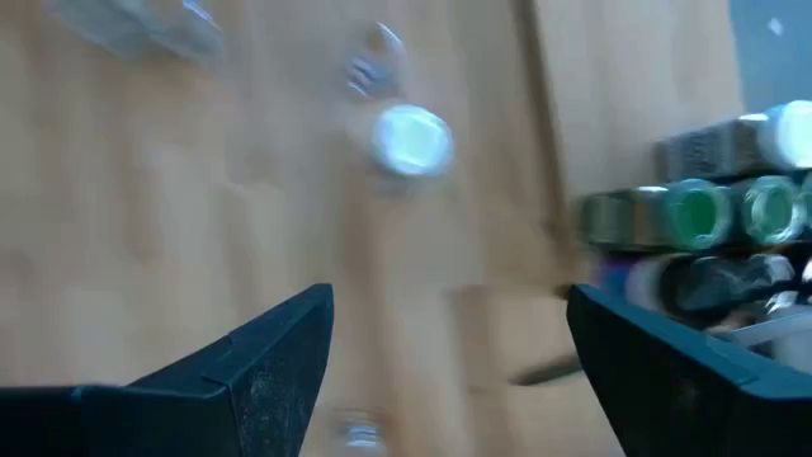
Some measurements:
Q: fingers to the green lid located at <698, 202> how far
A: 9 inches
